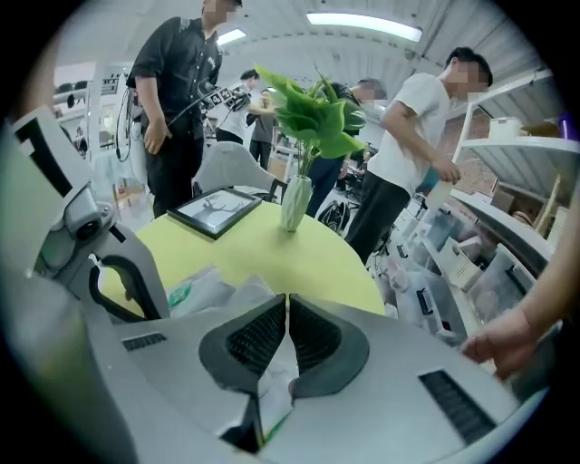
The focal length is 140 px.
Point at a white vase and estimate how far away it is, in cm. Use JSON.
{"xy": [296, 198], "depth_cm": 27.0}
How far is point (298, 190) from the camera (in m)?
0.262
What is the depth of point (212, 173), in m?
0.692
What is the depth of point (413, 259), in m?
0.764
